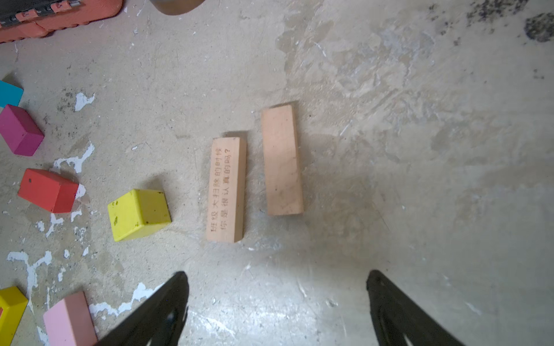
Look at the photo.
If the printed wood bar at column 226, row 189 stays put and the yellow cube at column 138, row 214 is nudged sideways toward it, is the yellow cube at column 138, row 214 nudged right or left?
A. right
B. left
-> A
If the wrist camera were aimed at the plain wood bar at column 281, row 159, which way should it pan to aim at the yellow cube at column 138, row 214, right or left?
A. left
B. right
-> A
